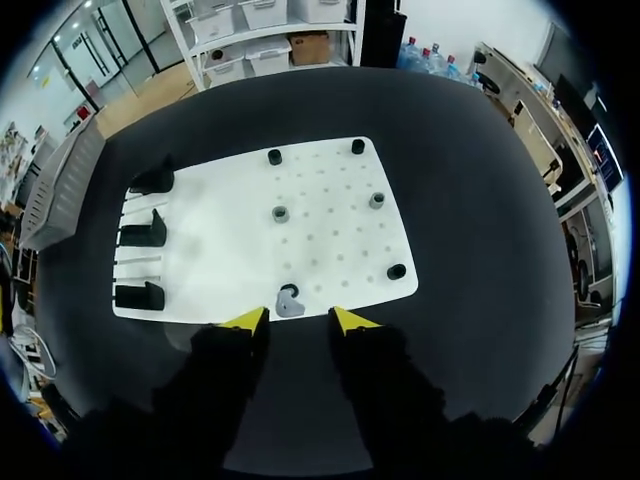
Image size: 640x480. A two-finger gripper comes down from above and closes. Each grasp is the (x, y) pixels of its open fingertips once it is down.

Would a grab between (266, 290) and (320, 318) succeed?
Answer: Yes

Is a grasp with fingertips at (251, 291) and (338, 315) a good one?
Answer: Yes

